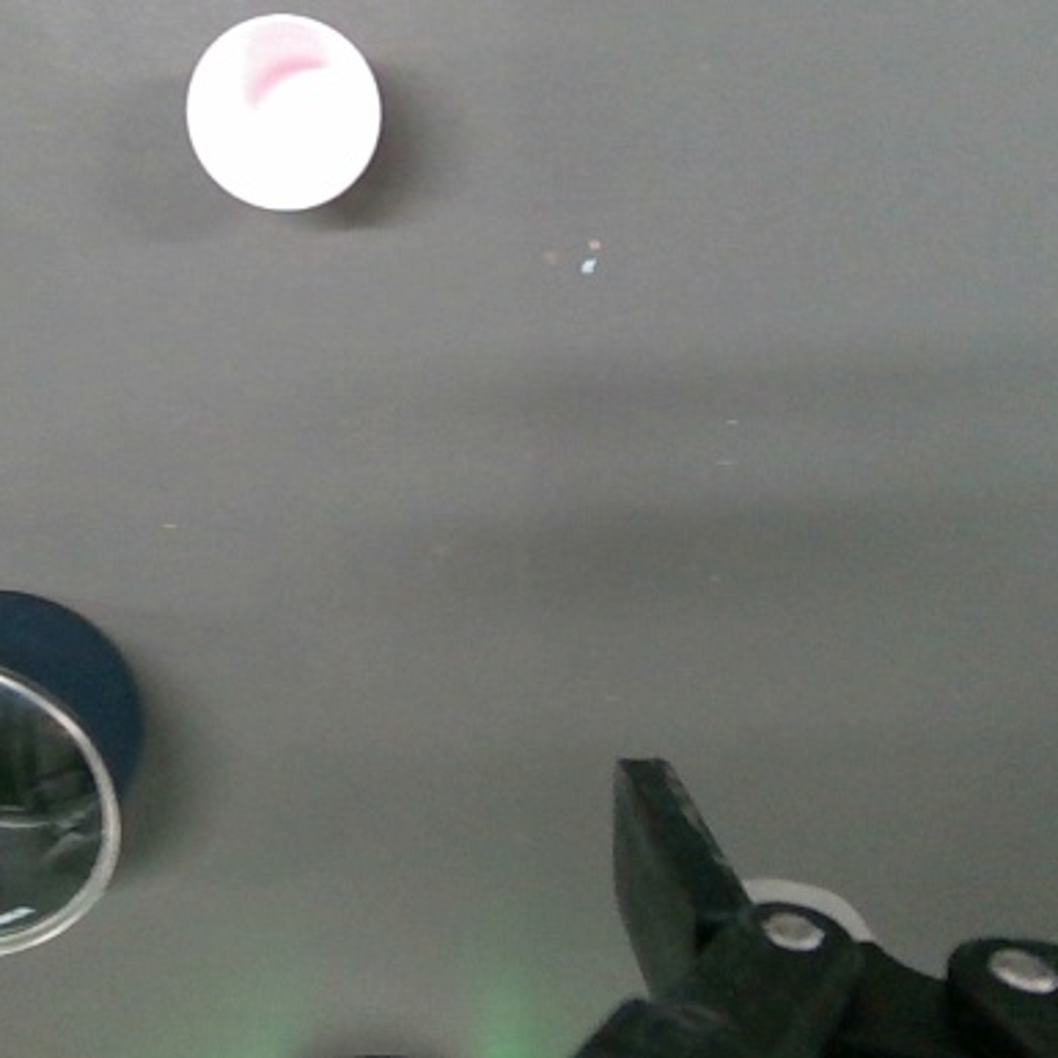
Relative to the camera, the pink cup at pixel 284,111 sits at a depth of 498 millimetres.
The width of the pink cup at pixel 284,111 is 81 millimetres.
